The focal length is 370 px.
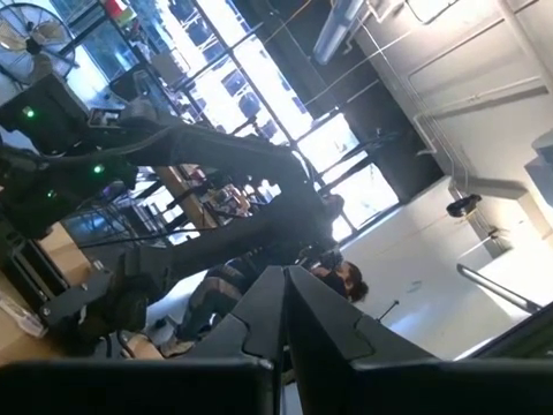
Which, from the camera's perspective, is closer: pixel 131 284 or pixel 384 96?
pixel 131 284

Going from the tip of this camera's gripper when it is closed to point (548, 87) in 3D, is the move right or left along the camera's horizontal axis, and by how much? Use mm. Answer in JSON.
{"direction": "right", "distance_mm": 1825}

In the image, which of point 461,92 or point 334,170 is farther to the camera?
point 334,170

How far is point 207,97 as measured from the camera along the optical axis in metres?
4.223

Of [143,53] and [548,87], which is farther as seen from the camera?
[143,53]

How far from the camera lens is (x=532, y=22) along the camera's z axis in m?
2.498

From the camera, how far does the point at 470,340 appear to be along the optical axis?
4203 millimetres

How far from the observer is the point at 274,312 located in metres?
0.074

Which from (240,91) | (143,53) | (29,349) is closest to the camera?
(29,349)

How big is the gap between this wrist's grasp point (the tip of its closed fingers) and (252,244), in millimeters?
417

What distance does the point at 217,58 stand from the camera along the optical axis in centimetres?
416.3

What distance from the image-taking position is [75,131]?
38.0cm

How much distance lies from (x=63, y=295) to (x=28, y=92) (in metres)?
0.302

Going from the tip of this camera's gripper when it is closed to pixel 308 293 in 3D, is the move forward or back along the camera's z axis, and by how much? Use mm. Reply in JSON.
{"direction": "back", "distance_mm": 25}

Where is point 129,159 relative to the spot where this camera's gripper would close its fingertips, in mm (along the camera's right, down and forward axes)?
(-166, -73, 293)

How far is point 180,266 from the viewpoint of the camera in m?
0.509

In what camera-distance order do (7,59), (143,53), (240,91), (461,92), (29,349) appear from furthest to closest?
1. (240,91)
2. (143,53)
3. (461,92)
4. (7,59)
5. (29,349)

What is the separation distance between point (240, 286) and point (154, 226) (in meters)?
0.923

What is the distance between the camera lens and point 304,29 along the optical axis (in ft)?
13.975

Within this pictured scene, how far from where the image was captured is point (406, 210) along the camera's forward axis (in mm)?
4655

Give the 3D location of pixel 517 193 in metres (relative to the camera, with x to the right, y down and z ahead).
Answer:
(2.302, -0.137, 3.671)

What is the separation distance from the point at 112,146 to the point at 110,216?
2274mm

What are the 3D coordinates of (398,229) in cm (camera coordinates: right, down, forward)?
(147.8, 27.6, 463.9)

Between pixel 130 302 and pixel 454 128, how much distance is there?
4.230 meters

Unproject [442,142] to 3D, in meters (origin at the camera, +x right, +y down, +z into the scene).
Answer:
(1.929, -0.756, 4.439)

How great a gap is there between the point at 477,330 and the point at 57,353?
4656 millimetres

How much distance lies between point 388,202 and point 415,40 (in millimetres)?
1906
